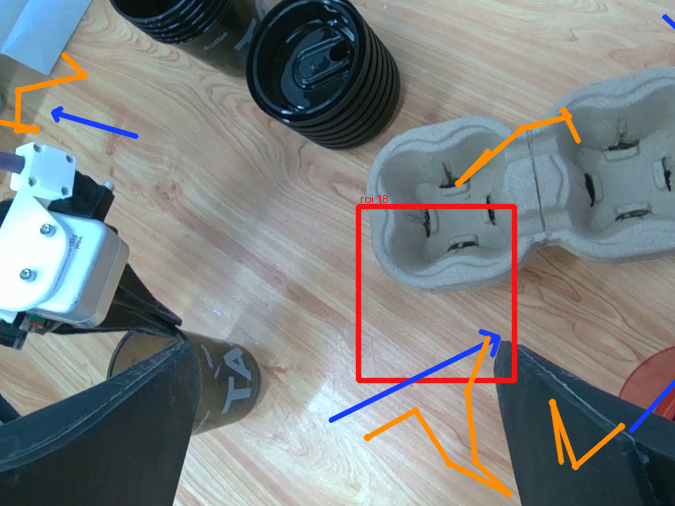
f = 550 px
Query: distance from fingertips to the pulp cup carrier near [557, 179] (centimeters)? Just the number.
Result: 22.9
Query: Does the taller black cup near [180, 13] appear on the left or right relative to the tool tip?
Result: left
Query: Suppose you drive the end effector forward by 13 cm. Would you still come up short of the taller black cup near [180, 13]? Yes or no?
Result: Yes.
